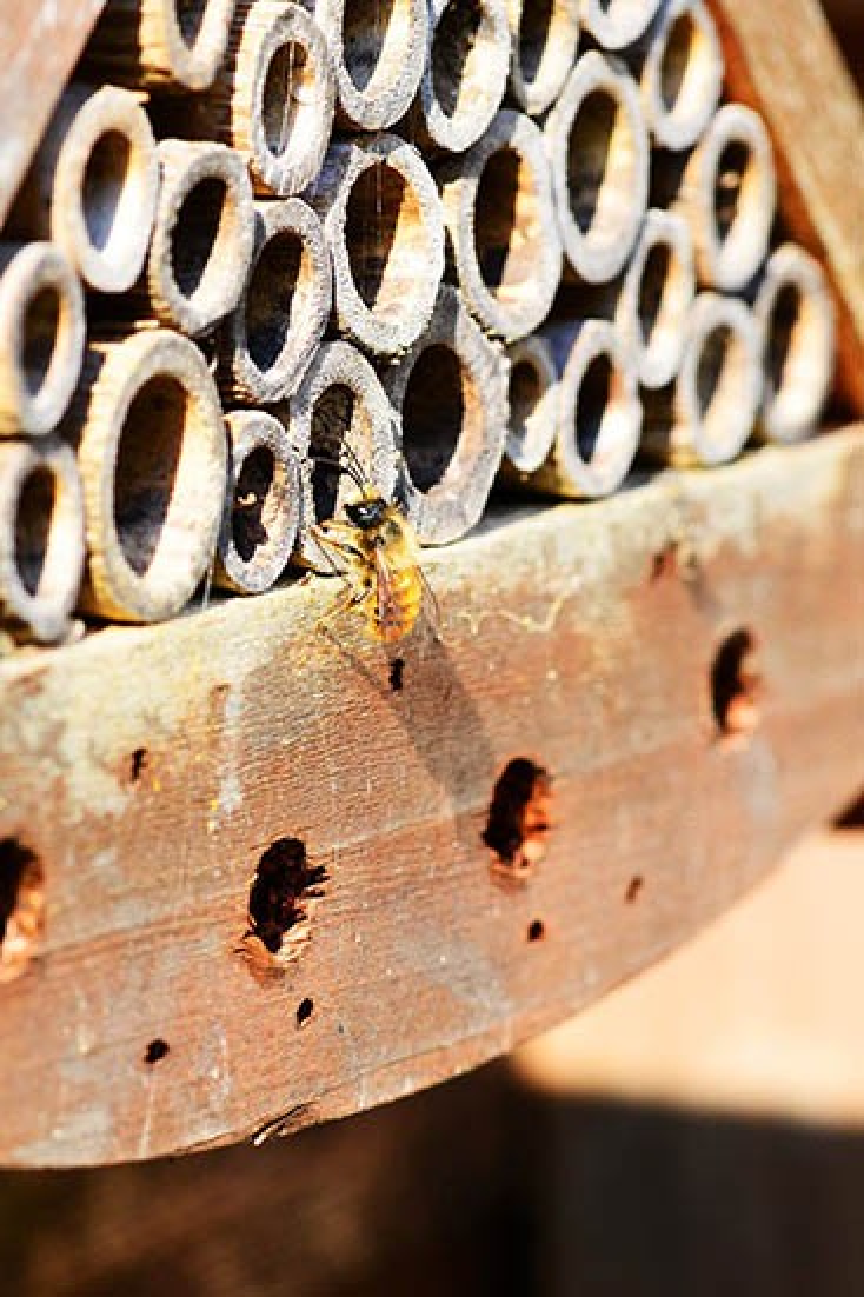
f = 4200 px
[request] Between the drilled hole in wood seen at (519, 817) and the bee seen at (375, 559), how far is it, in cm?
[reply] 3.3 cm.
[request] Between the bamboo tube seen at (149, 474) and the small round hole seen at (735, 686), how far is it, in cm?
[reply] 7.4 cm.
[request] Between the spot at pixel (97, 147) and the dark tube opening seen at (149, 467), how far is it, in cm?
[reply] 1.9 cm.
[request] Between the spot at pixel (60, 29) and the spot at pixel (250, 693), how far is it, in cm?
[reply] 3.8 cm.
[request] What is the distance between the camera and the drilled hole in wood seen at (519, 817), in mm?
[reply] 257 mm.
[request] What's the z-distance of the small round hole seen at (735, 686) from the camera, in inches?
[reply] 11.2 in.
